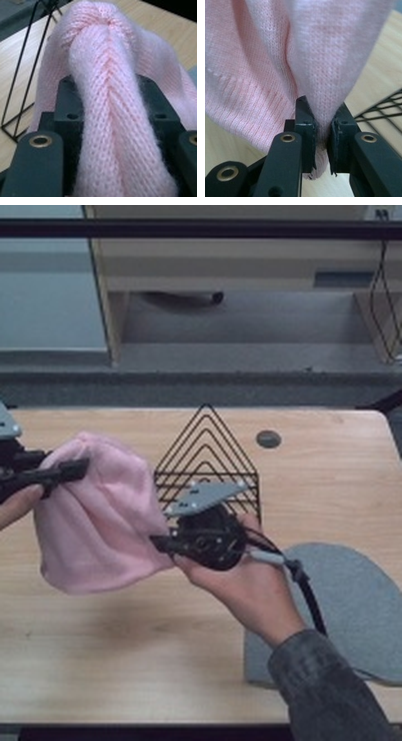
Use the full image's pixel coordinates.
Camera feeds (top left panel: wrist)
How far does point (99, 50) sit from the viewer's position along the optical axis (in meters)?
0.09

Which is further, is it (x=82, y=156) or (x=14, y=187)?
(x=82, y=156)

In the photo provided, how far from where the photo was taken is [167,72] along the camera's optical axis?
141mm

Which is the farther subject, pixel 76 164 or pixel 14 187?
pixel 76 164

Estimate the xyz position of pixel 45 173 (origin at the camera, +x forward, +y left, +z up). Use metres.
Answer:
(0.062, 0.012, -0.016)

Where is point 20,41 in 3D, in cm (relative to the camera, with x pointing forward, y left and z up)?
(55.6, 16.1, 11.6)

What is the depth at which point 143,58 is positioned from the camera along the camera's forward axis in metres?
0.12

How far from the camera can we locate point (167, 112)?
0.288 ft

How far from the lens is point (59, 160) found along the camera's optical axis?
0.217 feet

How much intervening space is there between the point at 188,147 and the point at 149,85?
0.120 ft

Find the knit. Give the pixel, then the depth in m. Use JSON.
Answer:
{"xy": [111, 120], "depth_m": 0.082}

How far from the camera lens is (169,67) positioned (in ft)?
0.47

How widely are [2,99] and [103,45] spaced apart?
39.5 cm

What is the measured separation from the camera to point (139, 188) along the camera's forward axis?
0.07 m

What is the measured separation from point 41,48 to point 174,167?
1.646 ft

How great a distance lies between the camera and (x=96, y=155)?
0.254ft

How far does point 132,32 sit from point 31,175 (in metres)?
0.07

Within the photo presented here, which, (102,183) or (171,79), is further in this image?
(171,79)
